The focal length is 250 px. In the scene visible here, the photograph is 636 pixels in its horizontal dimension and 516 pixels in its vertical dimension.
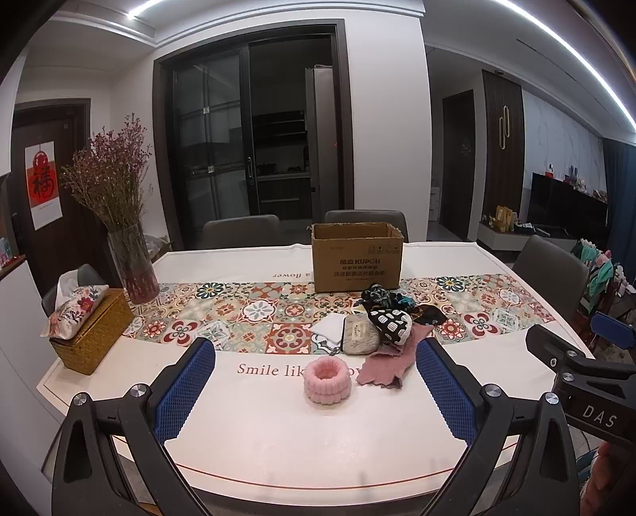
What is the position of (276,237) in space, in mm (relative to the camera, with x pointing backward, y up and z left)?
(-1043, 140, 166)

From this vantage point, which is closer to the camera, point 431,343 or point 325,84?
point 431,343

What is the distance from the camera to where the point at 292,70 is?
2.582m

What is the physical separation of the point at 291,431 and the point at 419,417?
0.675 feet

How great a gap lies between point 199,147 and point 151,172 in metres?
0.485

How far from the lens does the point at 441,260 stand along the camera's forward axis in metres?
0.817

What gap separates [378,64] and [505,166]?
6.706 ft

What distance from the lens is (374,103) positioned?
54.52 inches

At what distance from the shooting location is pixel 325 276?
642mm

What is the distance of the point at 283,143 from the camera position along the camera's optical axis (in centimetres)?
349.4

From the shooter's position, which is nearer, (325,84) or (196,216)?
(325,84)

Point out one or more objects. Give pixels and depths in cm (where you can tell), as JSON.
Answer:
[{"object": "patterned runner", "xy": [247, 313], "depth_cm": 60.0}, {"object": "grey pouch", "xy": [361, 337], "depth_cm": 47.5}, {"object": "open cardboard box", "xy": [355, 258], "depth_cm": 61.5}, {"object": "pink fluffy band", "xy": [327, 380]}, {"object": "desk", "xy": [258, 428], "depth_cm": 32.1}]

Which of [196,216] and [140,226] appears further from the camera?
[196,216]

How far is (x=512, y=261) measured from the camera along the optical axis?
2.261 metres

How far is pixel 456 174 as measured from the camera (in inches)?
117.28

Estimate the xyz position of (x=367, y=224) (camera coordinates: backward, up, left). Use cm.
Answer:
(-72.3, 13.9, -16.0)

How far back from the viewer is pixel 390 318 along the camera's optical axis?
453mm

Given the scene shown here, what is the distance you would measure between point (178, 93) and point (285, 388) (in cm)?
226.2
